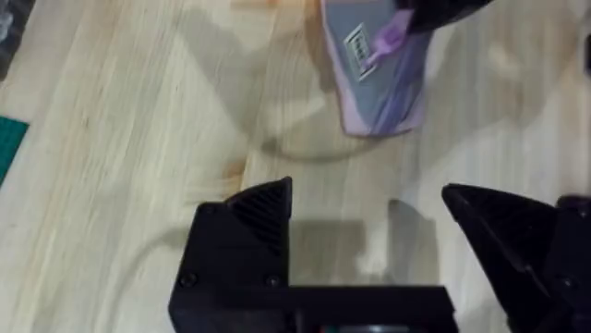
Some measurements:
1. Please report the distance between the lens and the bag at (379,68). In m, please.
0.262 m.
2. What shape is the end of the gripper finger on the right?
It tapers to a point, like a wedge.
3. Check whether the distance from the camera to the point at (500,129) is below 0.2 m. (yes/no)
No.
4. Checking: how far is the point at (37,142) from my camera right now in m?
0.298 m.
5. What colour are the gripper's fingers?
The gripper's fingers are black.
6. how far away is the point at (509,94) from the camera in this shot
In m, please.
0.332 m.
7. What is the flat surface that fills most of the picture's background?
A light wooden tabletop.
